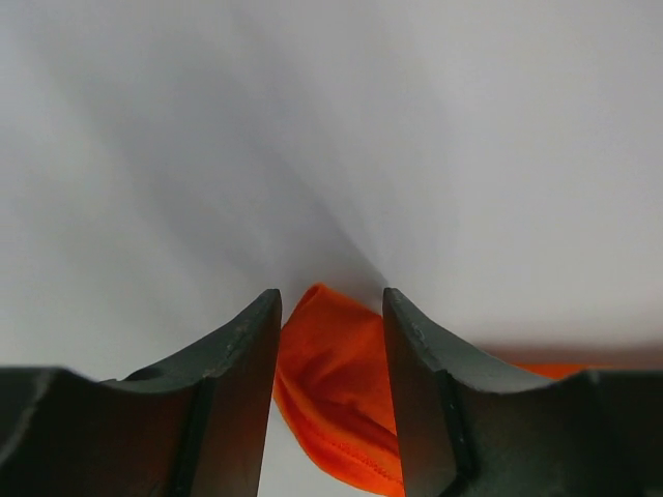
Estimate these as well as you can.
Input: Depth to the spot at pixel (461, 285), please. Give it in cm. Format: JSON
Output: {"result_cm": 14.1}
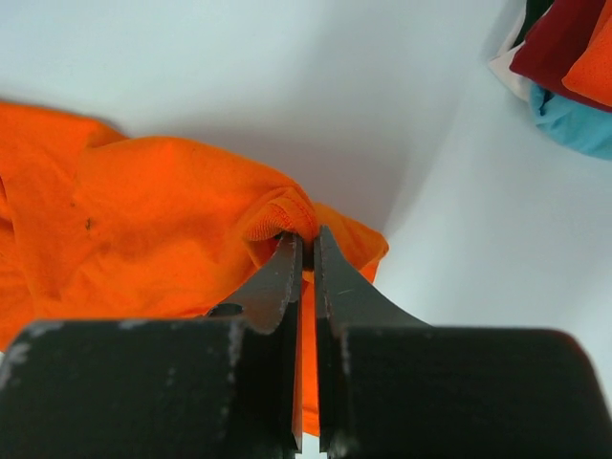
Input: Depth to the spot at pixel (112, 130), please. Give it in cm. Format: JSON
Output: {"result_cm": 30.8}
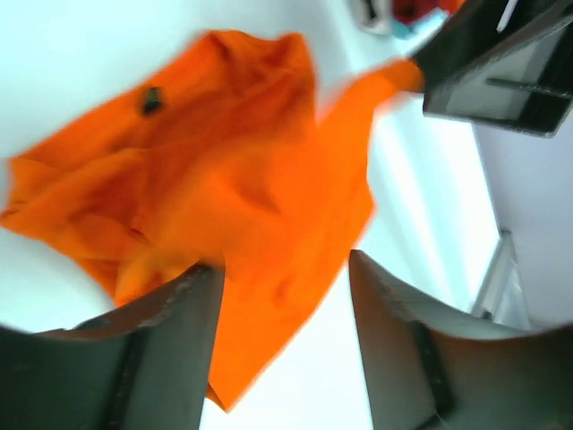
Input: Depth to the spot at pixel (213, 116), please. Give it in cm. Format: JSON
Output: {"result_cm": 23.3}
